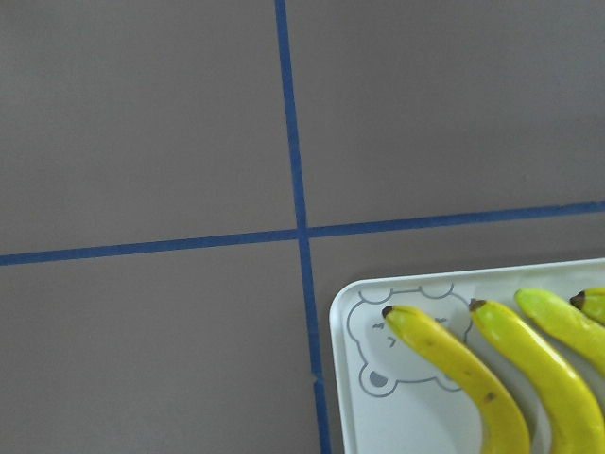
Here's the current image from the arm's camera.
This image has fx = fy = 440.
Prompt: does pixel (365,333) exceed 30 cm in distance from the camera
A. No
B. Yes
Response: B

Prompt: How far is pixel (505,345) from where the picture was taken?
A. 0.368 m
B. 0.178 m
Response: A

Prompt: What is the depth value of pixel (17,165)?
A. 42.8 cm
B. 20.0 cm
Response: A

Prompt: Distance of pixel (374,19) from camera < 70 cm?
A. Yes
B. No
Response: A

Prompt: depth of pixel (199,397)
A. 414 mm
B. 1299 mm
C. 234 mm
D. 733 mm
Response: A

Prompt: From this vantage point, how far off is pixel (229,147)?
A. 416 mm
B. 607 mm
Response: A

